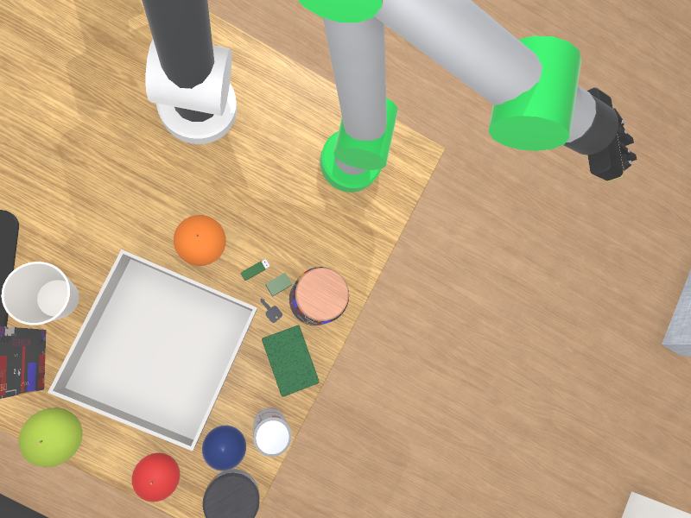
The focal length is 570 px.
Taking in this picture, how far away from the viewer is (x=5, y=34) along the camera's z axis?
37.02 inches

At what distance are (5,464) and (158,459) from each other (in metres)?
0.943

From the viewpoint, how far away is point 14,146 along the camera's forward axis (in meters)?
0.916

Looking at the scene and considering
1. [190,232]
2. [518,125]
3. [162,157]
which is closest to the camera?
[518,125]

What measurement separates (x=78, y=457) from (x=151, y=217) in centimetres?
38.6

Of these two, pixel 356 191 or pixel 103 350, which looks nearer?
pixel 103 350

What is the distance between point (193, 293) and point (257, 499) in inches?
13.25

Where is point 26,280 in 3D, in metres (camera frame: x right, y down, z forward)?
(-0.473, 0.031, 0.839)

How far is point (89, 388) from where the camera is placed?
34.51 inches

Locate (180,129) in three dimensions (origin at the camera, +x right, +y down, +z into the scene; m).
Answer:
(-0.271, -0.211, 0.927)

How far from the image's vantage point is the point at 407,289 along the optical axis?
5.716 ft

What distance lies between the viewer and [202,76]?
0.797 metres

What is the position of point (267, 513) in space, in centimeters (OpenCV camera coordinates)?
(-21.8, 71.0, 158.1)

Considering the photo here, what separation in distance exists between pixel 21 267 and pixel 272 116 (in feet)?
1.521

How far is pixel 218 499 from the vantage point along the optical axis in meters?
0.852

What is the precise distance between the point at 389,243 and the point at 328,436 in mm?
853

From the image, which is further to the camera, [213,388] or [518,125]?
[213,388]

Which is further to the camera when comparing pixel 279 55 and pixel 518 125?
pixel 279 55

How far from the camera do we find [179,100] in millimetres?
833

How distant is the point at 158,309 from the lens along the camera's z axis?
0.910 metres

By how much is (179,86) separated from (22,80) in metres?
0.321

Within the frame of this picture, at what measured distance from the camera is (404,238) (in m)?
1.766

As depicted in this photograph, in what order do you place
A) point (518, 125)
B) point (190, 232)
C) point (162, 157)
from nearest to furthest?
point (518, 125) → point (190, 232) → point (162, 157)
